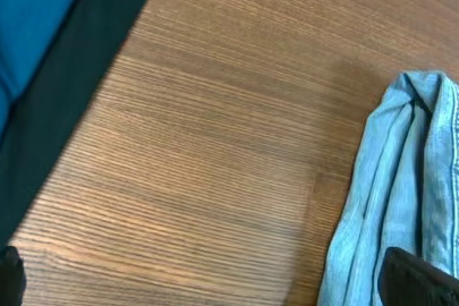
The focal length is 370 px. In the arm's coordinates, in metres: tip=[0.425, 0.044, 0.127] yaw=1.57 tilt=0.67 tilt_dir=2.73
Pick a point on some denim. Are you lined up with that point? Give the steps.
Denim: at (457, 196)
Where the gripper would land if lowered straight down: (132, 221)
Gap right in the picture ≈ 0.208 m
Gap up in the picture ≈ 0.017 m
Picture right, in the arm's axes = (cos(yaw), sin(yaw)) = (cos(1.57), sin(1.57)) = (0.001, 1.000)
Picture up, in the arm's axes = (-sin(yaw), cos(yaw)) = (-1.000, 0.001)
Move = gap right * picture right + gap up * picture up = 0.208 * (0.001, 1.000) + 0.017 * (-1.000, 0.001) = (-0.017, 0.208) m
Goal = tip + move = (0.425, 0.044) + (-0.017, 0.208) = (0.408, 0.252) m
Length of the move = sqrt((-0.017)^2 + 0.208^2) = 0.209 m
Lined up (within 0.02 m)? 0.209 >= 0.02, so no
